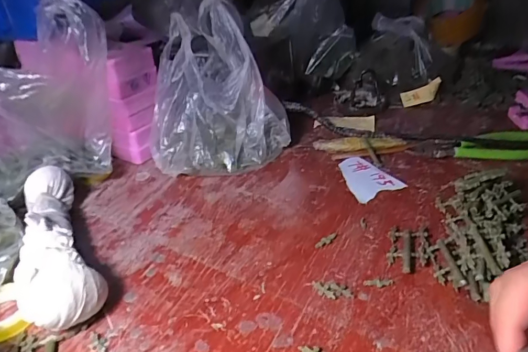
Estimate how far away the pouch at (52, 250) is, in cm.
28.2
